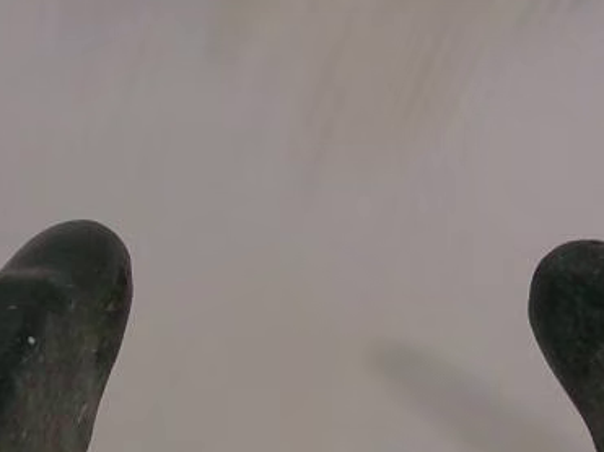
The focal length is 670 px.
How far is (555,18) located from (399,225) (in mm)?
54

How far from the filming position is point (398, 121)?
0.14 m

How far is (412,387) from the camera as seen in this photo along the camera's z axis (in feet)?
0.61

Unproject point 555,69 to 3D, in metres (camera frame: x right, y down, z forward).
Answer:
(0.053, -0.033, 0.140)

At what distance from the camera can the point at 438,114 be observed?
5.49 inches

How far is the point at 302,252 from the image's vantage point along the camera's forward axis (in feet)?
0.49

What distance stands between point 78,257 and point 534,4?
0.10m

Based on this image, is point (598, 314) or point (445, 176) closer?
point (598, 314)

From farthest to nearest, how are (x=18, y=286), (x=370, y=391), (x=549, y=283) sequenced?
(x=370, y=391)
(x=549, y=283)
(x=18, y=286)

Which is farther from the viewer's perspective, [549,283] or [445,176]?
[445,176]

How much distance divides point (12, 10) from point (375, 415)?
13.8cm

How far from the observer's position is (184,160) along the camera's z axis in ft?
0.42

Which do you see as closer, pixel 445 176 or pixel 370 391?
pixel 445 176

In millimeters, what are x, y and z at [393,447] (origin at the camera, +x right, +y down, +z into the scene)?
(27, 65, 198)

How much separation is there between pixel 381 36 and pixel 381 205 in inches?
1.56

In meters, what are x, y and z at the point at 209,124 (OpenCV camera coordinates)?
(-0.018, -0.020, 0.126)

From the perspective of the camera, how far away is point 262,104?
12.7 centimetres

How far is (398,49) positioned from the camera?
0.13 metres

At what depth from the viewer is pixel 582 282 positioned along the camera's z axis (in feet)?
0.30

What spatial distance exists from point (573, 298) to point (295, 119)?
6.3 centimetres

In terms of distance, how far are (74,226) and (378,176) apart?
6.7 cm

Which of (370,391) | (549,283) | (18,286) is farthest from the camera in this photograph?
(370,391)

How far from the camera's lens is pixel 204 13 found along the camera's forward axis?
11.3cm
